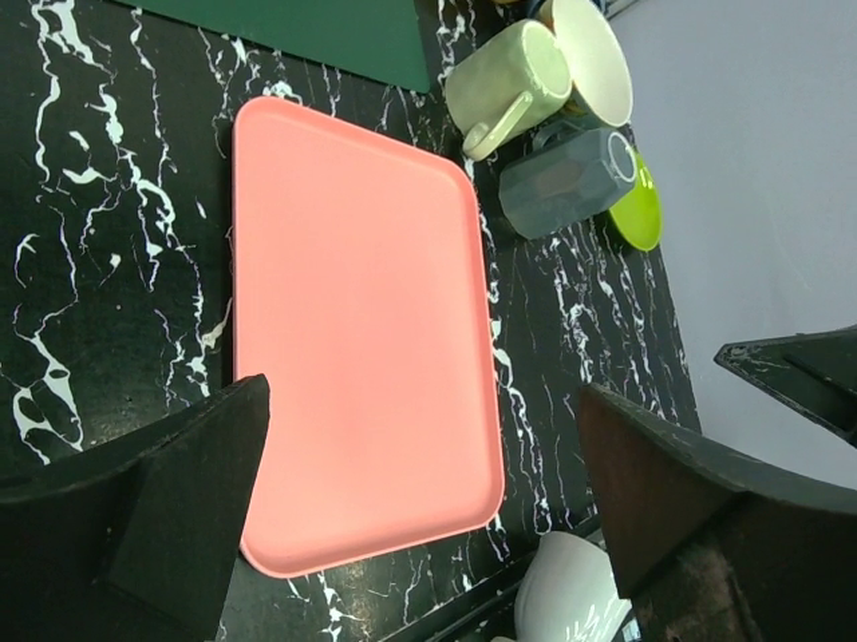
Trimming one side off the image so that the white mug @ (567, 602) is cut out, which side goes, the right or left?
Right.

Were the white mug dragged directly toward the gripper, would it drift left or right in this view?
Left.

